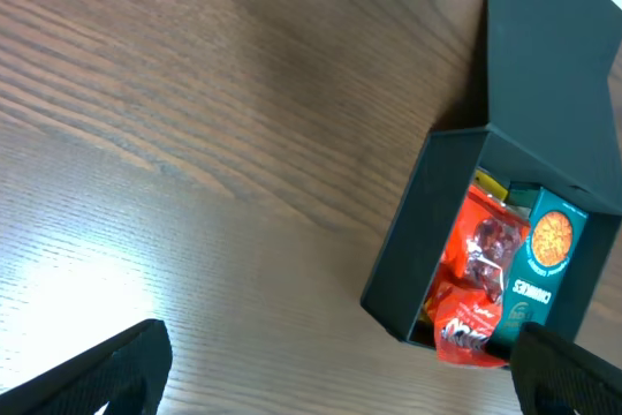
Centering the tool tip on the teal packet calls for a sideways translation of 21.0 centimetres to the right.
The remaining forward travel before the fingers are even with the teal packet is 24.9 centimetres.
